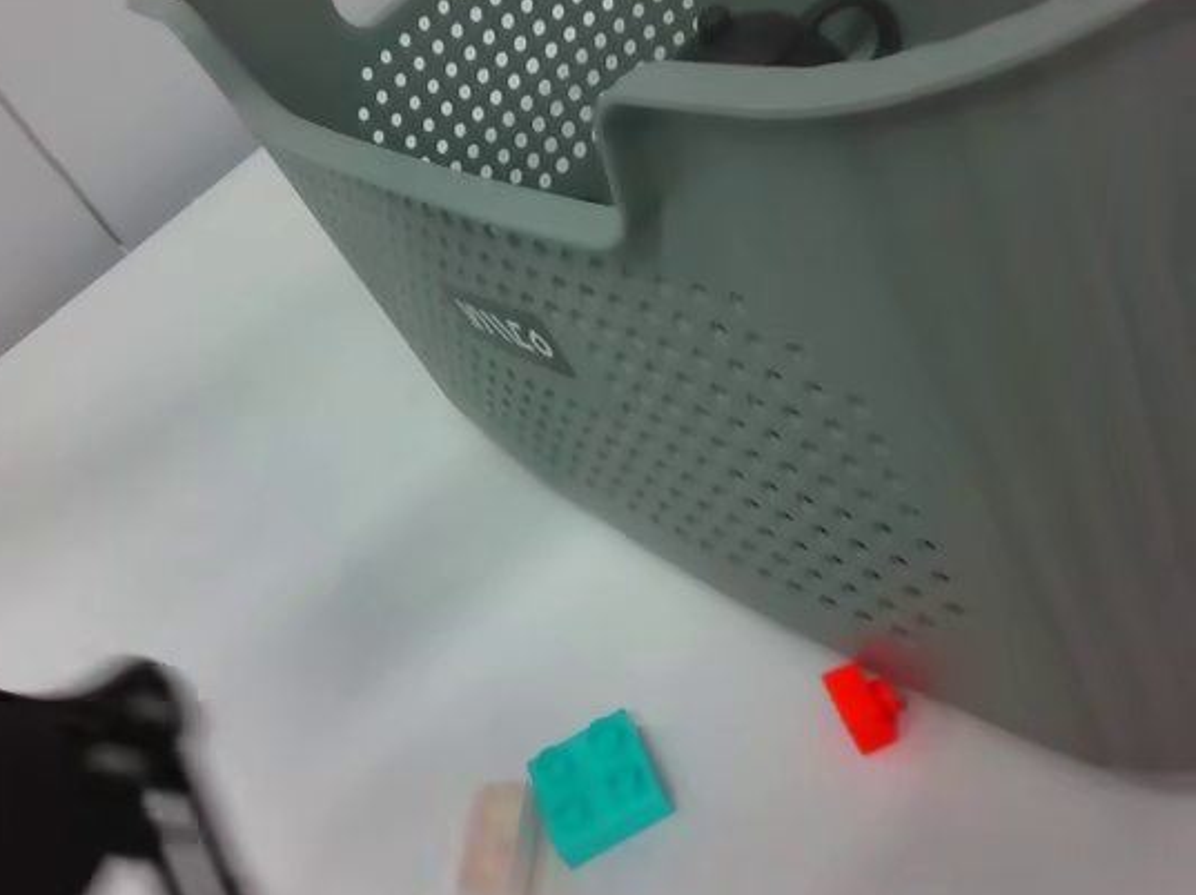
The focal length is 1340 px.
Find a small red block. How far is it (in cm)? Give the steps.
Pixel: (867, 702)
Endpoints: (841, 718), (894, 689)
Span in pixels = √((894 − 841)² + (718 − 689)²) = 60 px
True span ≈ 1.5 cm
Distance from the camera = focal length × true span ÷ span in pixels = 1340 × 1.5 ÷ 60 = 33.5 cm
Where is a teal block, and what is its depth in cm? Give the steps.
Pixel: (600, 791)
Endpoints: (544, 817), (649, 759)
Span in pixels = √((649 − 544)² + (817 − 759)²) = 120 px
True span ≈ 3.2 cm
Distance from the camera = focal length × true span ÷ span in pixels = 1340 × 3.2 ÷ 120 = 35.7 cm
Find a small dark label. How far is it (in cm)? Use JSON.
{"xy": [506, 326], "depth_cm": 35.1}
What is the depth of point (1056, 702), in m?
0.278
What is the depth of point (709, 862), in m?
0.335
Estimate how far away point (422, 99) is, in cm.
50.9
